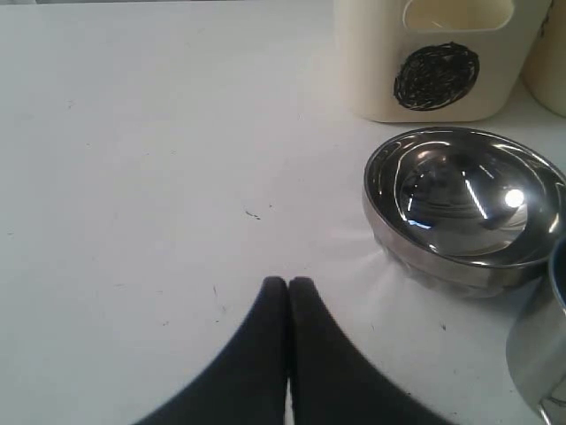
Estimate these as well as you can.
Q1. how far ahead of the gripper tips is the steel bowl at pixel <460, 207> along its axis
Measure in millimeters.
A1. 142 mm

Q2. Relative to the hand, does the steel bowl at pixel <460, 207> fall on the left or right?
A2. right

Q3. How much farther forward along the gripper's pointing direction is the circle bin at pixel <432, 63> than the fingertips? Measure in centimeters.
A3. 25.8 cm

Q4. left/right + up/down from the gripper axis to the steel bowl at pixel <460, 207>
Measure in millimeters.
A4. right: 106 mm, down: 29 mm

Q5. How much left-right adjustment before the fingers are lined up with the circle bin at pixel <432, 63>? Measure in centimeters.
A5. right: 11.7 cm

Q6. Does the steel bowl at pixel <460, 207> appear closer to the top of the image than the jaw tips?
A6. yes

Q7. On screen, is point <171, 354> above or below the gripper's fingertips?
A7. below

